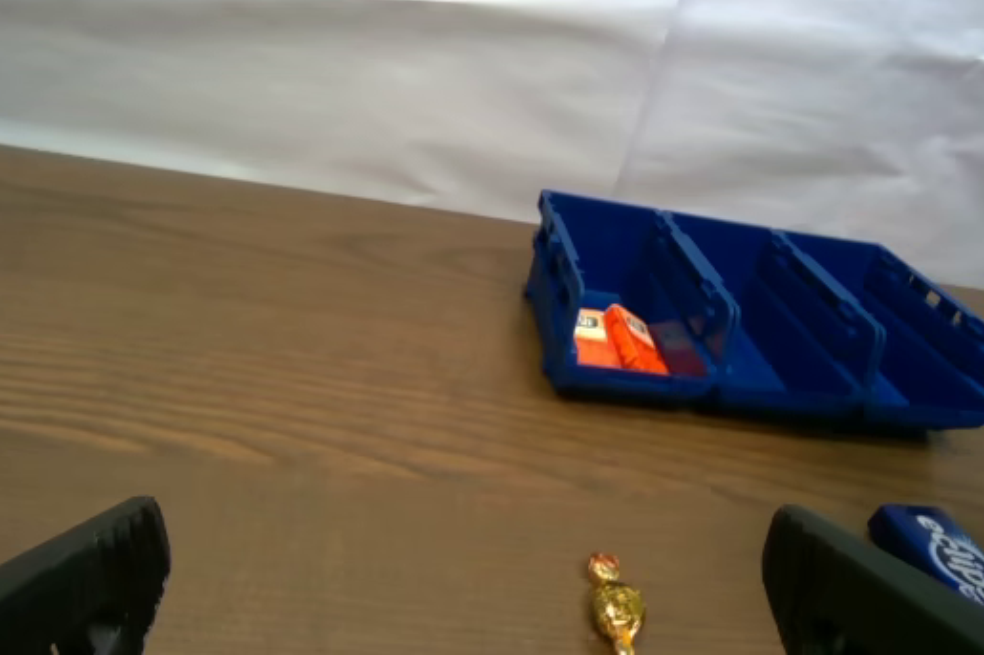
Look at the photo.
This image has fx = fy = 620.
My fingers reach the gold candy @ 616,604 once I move 6.3 centimeters right, 15.7 centimeters down and 11.5 centimeters forward.
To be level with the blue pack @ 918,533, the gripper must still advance 17.8 centimeters.
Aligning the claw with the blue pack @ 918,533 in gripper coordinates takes 23.1 centimeters right and 17.1 centimeters down.
